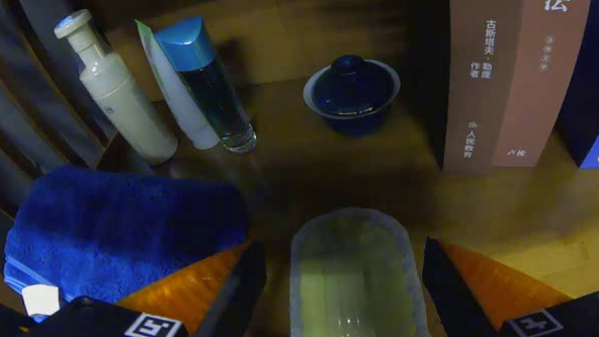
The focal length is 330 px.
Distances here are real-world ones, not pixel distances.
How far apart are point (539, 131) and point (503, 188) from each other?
0.178ft

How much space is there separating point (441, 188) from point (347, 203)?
68 millimetres

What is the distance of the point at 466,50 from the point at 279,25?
21.7 centimetres

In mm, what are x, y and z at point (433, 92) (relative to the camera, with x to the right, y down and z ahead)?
(123, -78, 280)

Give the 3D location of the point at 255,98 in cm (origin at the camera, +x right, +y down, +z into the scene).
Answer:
(-4.9, -8.5, 34.9)

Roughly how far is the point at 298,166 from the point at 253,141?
5.5cm

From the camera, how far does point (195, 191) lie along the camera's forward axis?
0.20 meters

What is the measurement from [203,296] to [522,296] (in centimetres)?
10.7

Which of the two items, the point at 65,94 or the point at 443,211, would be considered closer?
the point at 443,211

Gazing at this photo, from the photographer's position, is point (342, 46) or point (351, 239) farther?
point (342, 46)

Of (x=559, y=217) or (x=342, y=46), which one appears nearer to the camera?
(x=559, y=217)

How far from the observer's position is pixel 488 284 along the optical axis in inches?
3.80

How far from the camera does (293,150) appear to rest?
28.3 centimetres

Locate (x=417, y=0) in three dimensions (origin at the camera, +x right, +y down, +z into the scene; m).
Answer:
(0.107, -0.177, 0.256)

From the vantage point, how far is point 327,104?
238mm

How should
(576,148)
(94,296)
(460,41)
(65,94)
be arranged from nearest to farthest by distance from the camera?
(460,41)
(94,296)
(576,148)
(65,94)

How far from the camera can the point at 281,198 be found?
25.3 centimetres

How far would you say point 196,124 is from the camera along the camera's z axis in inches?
11.31

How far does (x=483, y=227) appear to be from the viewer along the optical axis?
19.0cm

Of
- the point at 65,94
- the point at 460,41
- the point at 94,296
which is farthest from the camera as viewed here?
the point at 65,94

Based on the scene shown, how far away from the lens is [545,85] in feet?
0.46

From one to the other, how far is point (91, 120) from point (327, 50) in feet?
0.90

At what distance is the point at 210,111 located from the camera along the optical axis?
255 mm
